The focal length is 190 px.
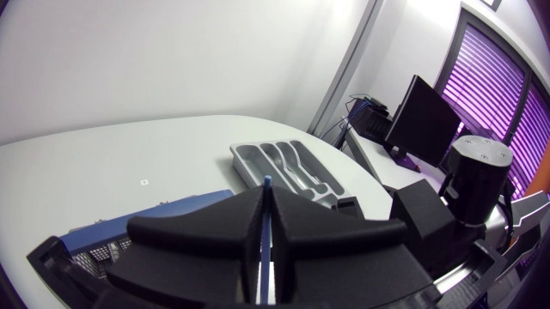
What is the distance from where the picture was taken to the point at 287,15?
0.681 meters

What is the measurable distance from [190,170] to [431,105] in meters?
1.320

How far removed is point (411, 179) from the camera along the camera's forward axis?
37.63 inches

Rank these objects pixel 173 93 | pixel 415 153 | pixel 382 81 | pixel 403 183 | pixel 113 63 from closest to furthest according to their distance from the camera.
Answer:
pixel 113 63
pixel 173 93
pixel 403 183
pixel 415 153
pixel 382 81

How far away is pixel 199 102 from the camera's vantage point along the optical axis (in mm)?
696

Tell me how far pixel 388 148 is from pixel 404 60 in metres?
1.081

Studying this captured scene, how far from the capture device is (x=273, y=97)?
0.949 meters

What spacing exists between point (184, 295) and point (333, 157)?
84.6 cm

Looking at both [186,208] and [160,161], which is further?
[160,161]

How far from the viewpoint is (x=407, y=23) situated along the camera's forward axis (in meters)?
1.387

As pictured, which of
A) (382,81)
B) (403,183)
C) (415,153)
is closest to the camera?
(403,183)

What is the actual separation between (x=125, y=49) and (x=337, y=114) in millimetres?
1463

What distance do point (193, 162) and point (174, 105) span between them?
0.260 meters

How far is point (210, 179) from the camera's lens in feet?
1.548

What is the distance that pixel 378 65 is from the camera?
5.537ft

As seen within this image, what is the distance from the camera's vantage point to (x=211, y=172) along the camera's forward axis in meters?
0.497

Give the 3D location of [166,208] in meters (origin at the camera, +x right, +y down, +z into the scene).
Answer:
(-0.086, 0.058, 0.144)

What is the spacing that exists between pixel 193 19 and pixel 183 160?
42.5 centimetres

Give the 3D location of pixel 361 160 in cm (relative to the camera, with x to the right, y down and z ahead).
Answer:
(56.9, 12.6, 107.3)

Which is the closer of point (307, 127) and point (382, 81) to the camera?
point (307, 127)

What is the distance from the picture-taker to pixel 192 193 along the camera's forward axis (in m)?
0.415

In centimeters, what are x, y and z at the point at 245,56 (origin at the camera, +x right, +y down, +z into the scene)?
(-8.3, -32.2, 69.7)

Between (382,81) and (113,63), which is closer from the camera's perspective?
(113,63)
